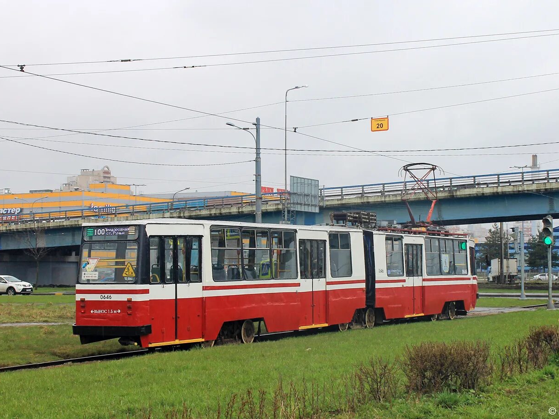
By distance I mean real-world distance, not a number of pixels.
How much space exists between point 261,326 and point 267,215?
112 feet

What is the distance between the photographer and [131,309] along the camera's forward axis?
14.4m

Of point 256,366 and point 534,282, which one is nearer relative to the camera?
point 256,366

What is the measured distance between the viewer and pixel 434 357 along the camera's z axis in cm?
841

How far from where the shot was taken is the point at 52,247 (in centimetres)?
7258

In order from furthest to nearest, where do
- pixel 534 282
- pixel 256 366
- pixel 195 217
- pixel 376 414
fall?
1. pixel 534 282
2. pixel 195 217
3. pixel 256 366
4. pixel 376 414

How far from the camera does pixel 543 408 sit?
7.76 metres

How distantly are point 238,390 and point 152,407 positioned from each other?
141 cm

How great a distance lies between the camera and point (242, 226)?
16670mm

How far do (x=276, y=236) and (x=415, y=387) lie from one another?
31.8 feet

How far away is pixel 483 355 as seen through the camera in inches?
348

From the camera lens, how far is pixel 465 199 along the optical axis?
160ft

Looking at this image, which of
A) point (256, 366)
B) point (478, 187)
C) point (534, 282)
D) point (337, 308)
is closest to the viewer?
point (256, 366)

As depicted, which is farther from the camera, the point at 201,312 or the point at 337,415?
the point at 201,312

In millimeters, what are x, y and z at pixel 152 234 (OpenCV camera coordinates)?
(-2781, 540, 14882)

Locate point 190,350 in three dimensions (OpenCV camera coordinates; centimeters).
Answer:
(-183, 290, 1398)

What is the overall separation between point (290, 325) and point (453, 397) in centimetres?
1036

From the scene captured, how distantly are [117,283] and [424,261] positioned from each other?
12567mm

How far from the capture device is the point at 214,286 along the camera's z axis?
15771 mm

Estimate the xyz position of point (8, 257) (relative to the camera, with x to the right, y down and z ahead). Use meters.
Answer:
(-30.41, 5.36, 76.60)

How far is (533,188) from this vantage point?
46.0m

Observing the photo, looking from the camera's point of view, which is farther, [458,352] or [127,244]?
[127,244]

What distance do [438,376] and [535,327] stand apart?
4.16 meters
